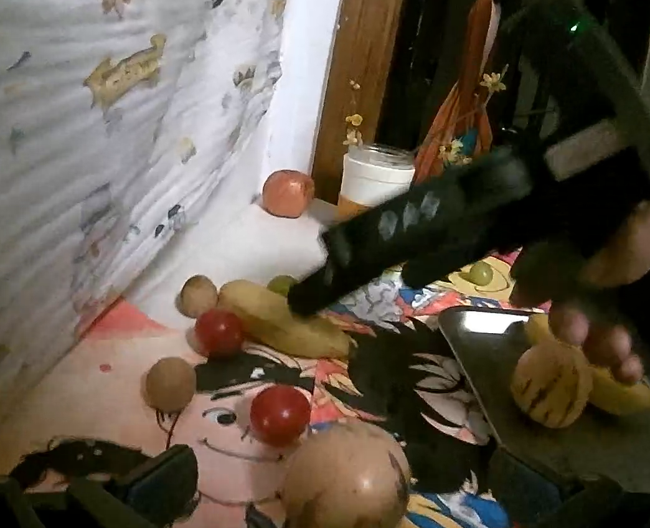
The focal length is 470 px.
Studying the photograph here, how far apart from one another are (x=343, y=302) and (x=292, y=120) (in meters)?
0.334

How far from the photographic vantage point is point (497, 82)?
0.428 m

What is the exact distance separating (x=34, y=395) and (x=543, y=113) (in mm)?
2581

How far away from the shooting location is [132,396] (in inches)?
8.61

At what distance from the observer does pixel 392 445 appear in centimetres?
15.8

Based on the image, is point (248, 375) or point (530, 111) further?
point (530, 111)

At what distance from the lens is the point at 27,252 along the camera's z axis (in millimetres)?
150

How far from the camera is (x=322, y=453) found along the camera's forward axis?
0.497ft

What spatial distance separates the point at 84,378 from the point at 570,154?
0.804 ft

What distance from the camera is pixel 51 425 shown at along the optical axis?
0.179 metres

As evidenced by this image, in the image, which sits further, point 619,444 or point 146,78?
point 619,444

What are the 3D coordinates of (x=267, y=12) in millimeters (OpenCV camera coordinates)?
(-51, -220, 356)

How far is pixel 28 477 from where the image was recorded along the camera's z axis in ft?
0.490

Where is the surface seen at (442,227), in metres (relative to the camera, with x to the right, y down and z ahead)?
(0.041, -0.013, 0.160)

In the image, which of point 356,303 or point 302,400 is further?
point 356,303

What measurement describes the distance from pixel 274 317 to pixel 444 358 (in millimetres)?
124

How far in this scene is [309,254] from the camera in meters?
0.468

